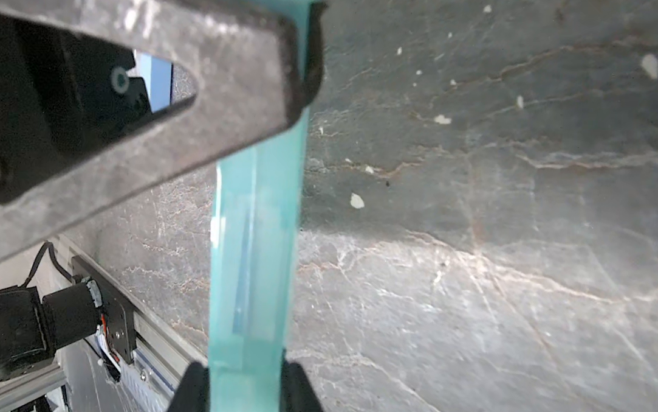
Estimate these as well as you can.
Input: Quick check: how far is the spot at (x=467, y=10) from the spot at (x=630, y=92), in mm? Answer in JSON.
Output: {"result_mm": 54}
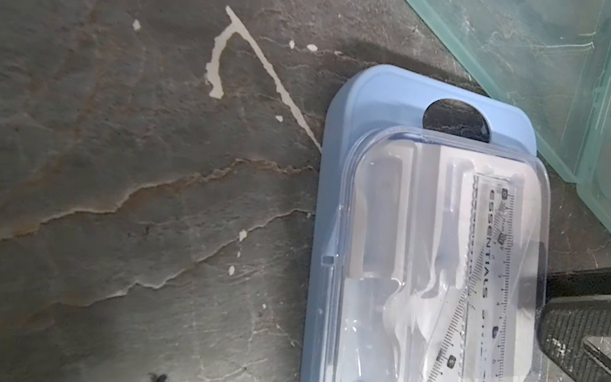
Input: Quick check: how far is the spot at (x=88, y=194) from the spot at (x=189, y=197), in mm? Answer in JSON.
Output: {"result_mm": 23}
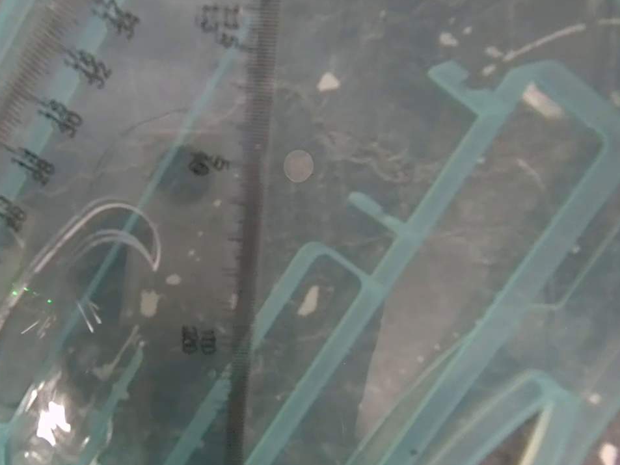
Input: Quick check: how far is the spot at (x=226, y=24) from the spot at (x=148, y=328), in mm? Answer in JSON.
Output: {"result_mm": 64}
